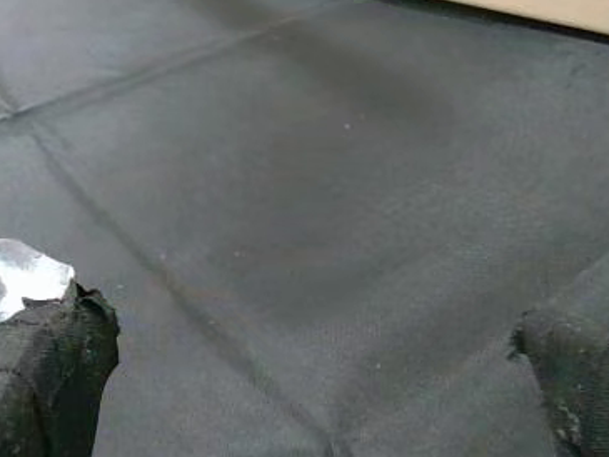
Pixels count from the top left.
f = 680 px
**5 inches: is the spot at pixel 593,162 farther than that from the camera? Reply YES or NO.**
YES.

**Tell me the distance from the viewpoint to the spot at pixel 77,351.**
3.6 inches.

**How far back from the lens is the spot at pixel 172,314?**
7.3 inches.

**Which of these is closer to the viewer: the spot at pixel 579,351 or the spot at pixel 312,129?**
The spot at pixel 579,351.

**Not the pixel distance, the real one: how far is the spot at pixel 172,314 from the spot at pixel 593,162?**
5.8 inches.

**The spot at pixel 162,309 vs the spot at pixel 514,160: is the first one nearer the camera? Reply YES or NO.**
YES.

